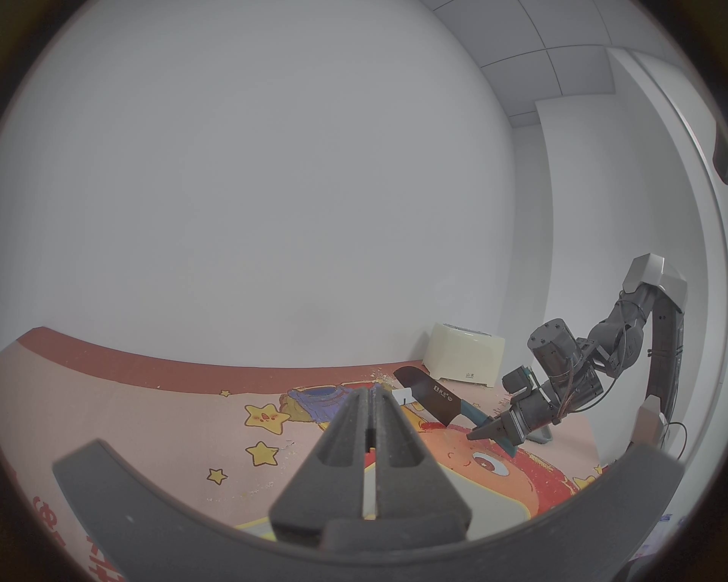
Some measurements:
* **the spot at pixel column 412, row 389 distance from viewpoint:** 37.1cm.
* **the spot at pixel column 509, row 311 to the spot at pixel column 325, row 174 straight line:** 136.7cm.
* **the spot at pixel column 509, row 311 observed depth:** 113.5cm.
* **the spot at pixel column 325, row 174 rearward offset from the spot at pixel column 482, row 430:** 17.0cm.
* **spatial distance the spot at pixel column 425, row 412 to the spot at pixel column 248, row 242:** 47.0cm.
* **depth reading for the spot at pixel column 425, row 412:** 33.9cm.
* **farther one between the spot at pixel column 501, row 283 and the spot at pixel column 248, row 242:** The spot at pixel column 501, row 283.
* **Euclidean the spot at pixel column 501, row 283–the spot at pixel column 482, row 430:** 116.1cm.
